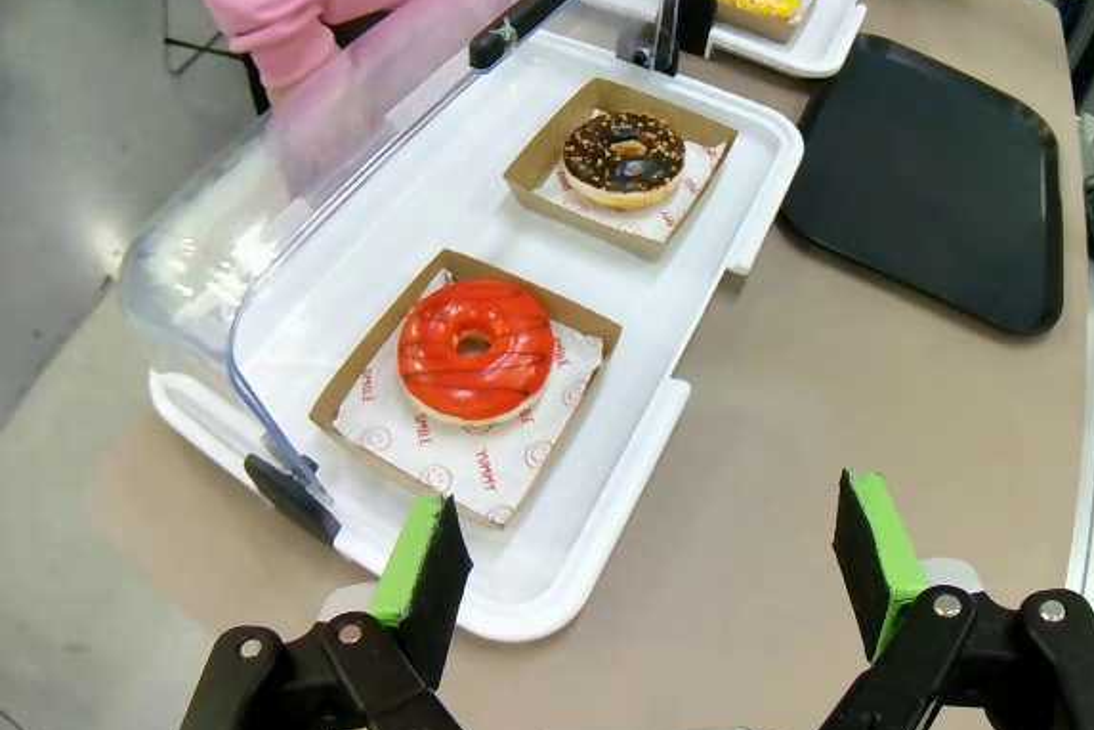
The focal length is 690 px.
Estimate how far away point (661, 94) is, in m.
0.57
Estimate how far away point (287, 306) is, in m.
0.44
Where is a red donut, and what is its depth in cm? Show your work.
Position in the image: (478, 341)
Edges: (398, 351), (552, 351)
Apparent span = 552 - 398 = 154 px
True span: about 9.1 cm
Depth = focal length * true span / apparent span = 690 * 9.1 / 154 = 40.8 cm
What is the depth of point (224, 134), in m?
1.63
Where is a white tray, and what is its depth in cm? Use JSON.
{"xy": [440, 195], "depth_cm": 50.5}
